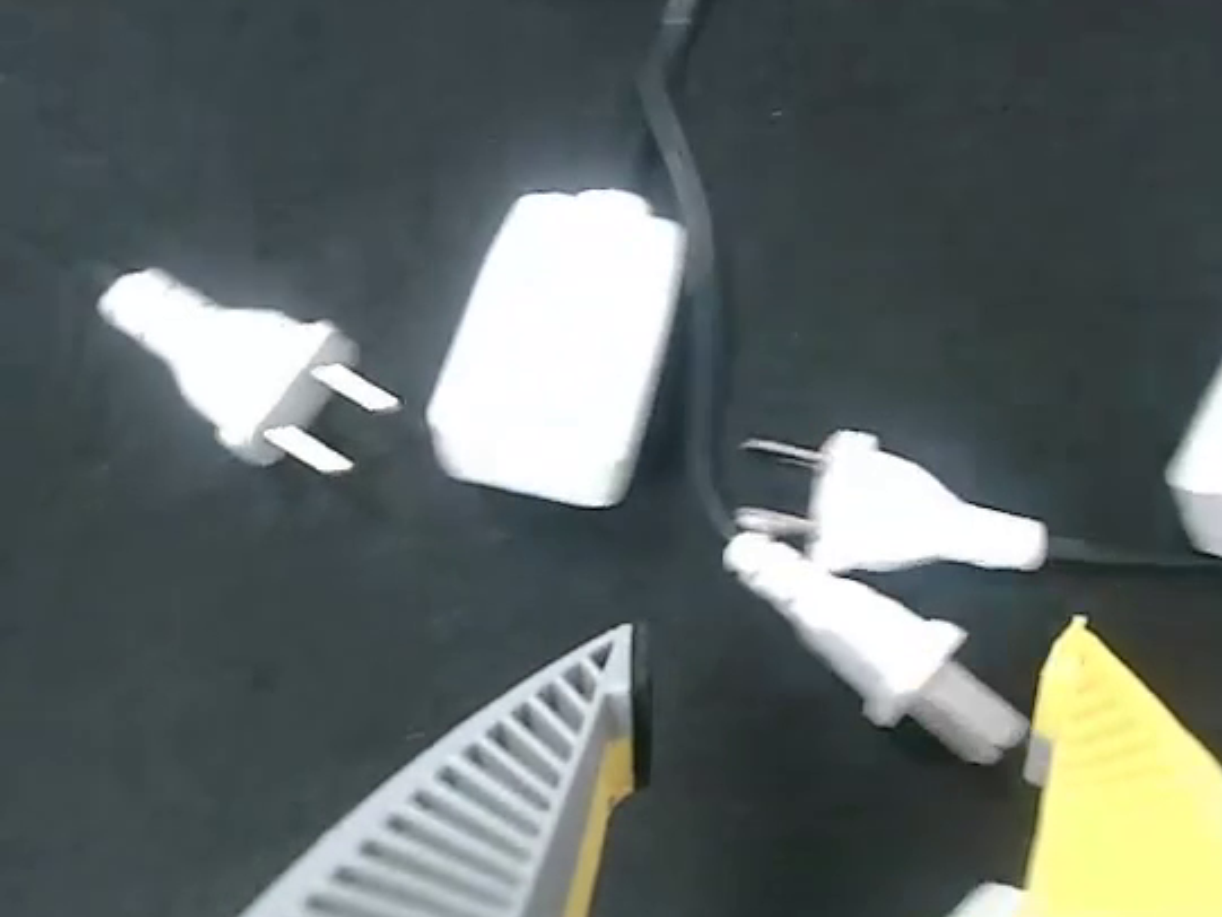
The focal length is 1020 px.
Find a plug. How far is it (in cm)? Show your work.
Pixel: (258, 371)
Edge pixels: (197, 409), (288, 318)
Span in pixels = sqrt((288 - 197)^2 + (409 - 318)^2) = 129 px
True span ≈ 2.1 cm
Depth = focal length * true span / span in pixels = 1020 * 2.1 / 129 = 16.6 cm
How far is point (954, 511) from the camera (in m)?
0.177
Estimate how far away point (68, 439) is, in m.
0.177
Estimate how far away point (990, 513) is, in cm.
18.0
